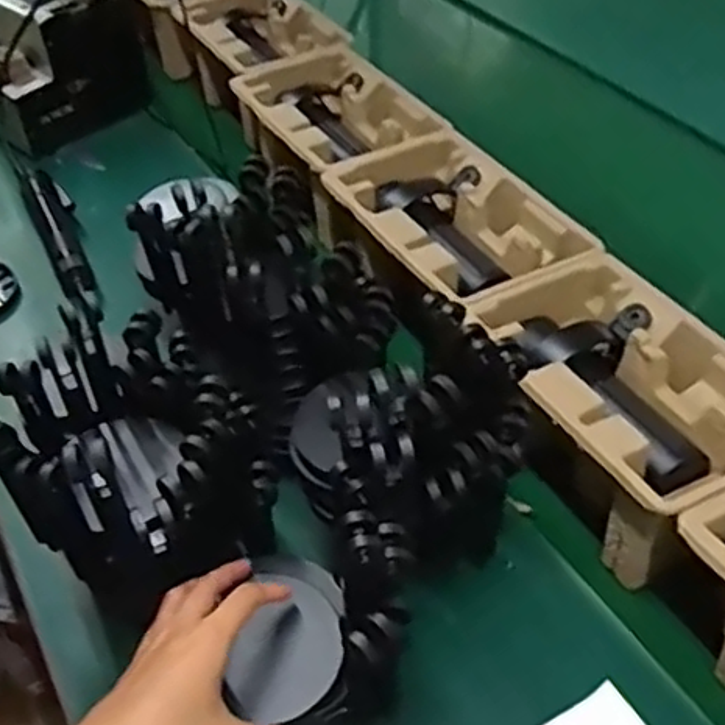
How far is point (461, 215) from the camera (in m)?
0.768
